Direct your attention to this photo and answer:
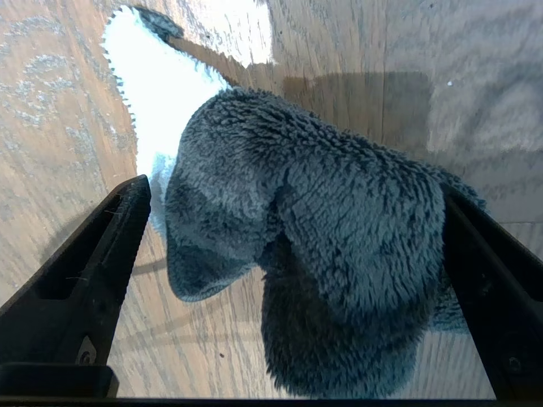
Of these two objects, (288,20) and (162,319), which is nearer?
(288,20)

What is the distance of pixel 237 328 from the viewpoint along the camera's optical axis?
0.20 m

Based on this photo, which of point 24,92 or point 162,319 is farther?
point 162,319

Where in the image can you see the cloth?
(312, 237)

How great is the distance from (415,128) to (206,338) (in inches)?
6.17

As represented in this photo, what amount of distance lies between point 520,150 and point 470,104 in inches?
1.04

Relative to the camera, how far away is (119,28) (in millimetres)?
130

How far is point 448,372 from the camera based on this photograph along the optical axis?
20.1cm

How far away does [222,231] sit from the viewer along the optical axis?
92 millimetres

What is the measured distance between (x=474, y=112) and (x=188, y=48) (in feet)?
0.35

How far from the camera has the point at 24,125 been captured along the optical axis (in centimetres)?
15.8

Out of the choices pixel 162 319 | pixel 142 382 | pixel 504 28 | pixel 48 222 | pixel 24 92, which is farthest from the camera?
pixel 142 382

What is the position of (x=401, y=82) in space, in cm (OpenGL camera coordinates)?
(4.6, 4.3, -13.3)

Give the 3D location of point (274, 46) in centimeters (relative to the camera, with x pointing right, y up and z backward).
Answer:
(0.1, 5.6, -13.2)

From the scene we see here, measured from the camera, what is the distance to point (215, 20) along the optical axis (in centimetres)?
13.1

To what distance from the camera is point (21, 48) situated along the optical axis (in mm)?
142

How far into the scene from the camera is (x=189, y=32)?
0.436 feet

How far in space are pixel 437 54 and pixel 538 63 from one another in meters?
0.03
